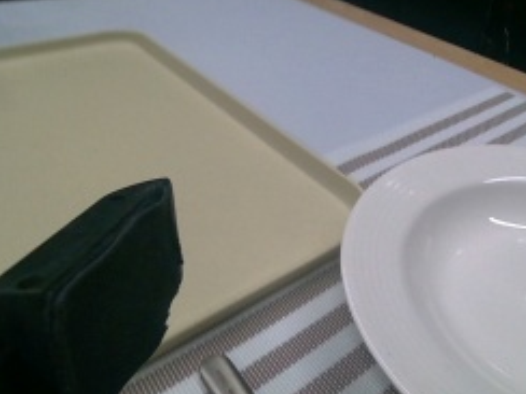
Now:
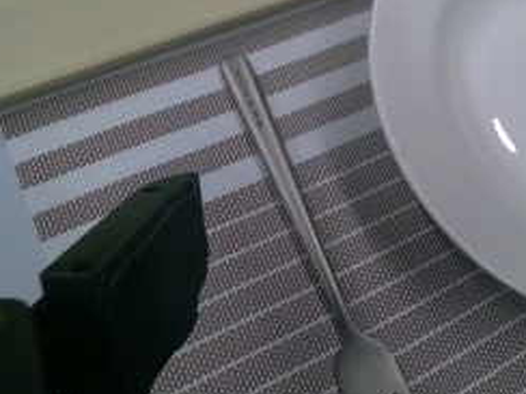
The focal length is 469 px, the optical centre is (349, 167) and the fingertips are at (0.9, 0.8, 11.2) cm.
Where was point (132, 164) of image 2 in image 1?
out of view
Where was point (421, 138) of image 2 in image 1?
[428, 376]
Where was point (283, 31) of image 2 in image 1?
[259, 322]
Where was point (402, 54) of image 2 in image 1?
[381, 303]
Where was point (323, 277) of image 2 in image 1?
out of view
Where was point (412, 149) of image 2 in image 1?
[424, 389]
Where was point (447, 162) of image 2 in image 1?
out of view
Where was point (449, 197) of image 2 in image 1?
out of view
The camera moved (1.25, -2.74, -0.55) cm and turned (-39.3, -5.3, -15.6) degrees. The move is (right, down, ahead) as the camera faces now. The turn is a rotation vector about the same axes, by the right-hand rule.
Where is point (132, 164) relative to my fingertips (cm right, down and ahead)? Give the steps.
Same point in image 1: out of view, so can't triangulate
Estimated depth ≈ 19.1 cm
Right of the camera = (x - centre x) * depth / focal length = (132 - 349) * 19.1 / 469 = -8.8 cm
Down from the camera = (y - centre y) * depth / focal length = (164 - 167) * 19.1 / 469 = -0.1 cm
Offset = (right, down, depth) - fingertips = (-8.8, -0.1, 19.1) - (0.9, 0.8, 11.2) = (-9.7, -0.9, 7.9) cm
Between the fingers? no
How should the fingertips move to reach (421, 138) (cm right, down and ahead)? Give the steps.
Same point in image 1: (428, 376)
Lens distortion: small
Corrected for the turn = (428, 376) rotated by (39.3, 5.3, 15.6) degrees = (455, 62)
Disparity in y = 62 - 138 = -76 px
Pixels from centre = 62 - 167 = -105 px
Depth = (focal length * move down - pixels from centre * move ahead) / disparity = (469 * (-2.74) - (-105) * (-0.55)) / (-76) = (-1285.06 - 57.75) / (-76) = -1342.81 / (-76) = 17.7 cm
Right of the camera = (x - centre x) * depth / focal length = (421 - 349) * 17.7 / 469 = 2.7 cm
Down from the camera = (y - centre y) * depth / focal length = (138 - 167) * 17.7 / 469 = -1.1 cm
Offset = (right, down, depth) - fingertips = (2.7, -1.1, 17.7) - (0.9, 0.8, 11.2) = (1.8, -1.9, 6.5) cm
Between the fingers? no
